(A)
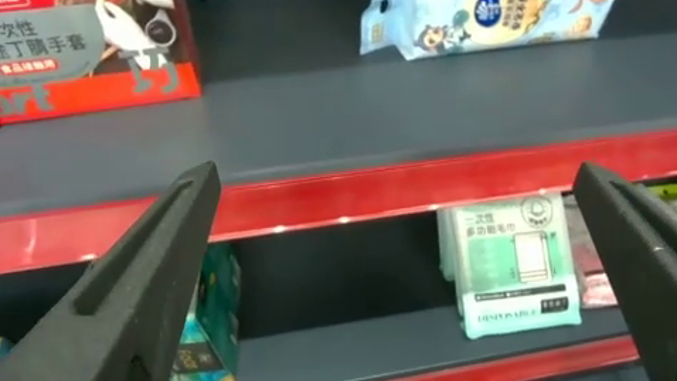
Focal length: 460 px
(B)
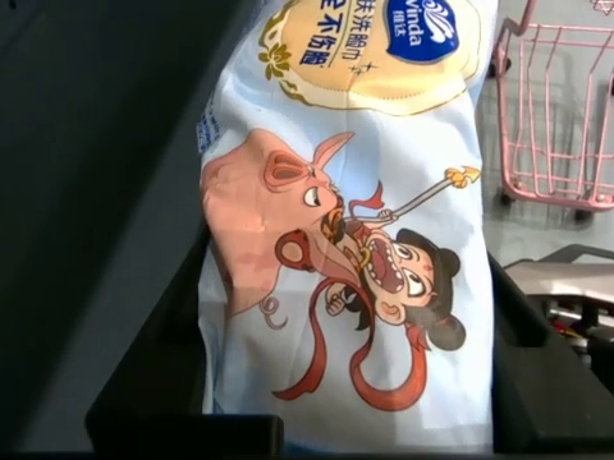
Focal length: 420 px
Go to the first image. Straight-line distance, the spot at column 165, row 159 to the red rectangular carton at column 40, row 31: 13.1 cm.
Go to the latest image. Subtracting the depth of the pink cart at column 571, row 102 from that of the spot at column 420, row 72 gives -123.5 cm.
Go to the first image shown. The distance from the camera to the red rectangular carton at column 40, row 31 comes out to 36.0 cm.
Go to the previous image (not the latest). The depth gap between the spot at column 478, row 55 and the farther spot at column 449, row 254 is 24.9 cm.
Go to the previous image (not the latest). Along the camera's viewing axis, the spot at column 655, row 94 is 38.0 cm out.
